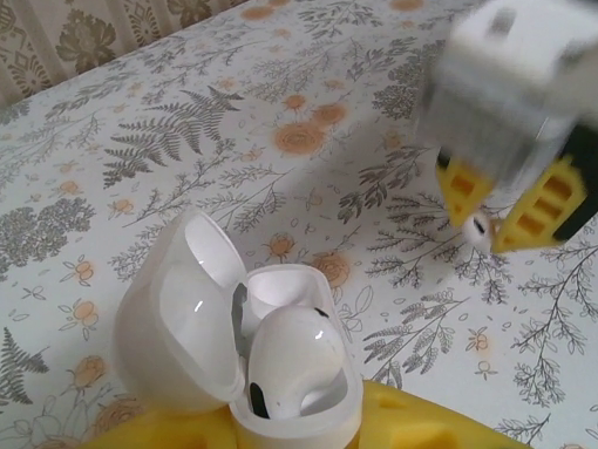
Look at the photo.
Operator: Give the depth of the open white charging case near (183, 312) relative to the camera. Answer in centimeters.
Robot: 6.6 cm.
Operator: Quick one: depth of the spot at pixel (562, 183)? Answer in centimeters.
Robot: 18.2 cm.
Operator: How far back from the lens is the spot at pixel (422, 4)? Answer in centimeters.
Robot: 55.2 cm.
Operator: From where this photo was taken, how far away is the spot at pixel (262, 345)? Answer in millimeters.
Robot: 70 mm.
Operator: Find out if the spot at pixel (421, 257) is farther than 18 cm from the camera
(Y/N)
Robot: Y.
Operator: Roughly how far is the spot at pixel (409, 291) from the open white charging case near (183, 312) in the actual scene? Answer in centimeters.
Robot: 22.9 cm.
